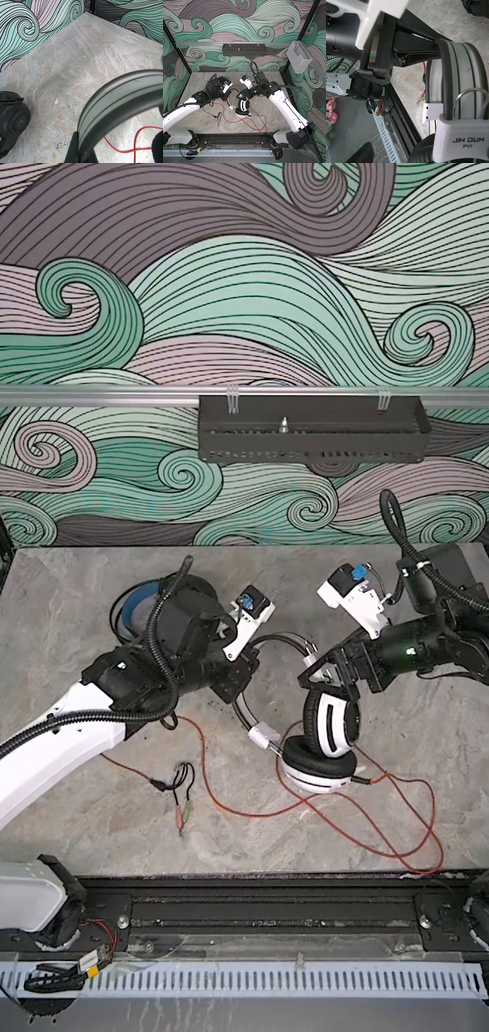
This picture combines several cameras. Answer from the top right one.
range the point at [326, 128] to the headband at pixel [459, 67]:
80.2 centimeters
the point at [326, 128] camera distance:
72.9 centimeters
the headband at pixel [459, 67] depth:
9.1 centimeters
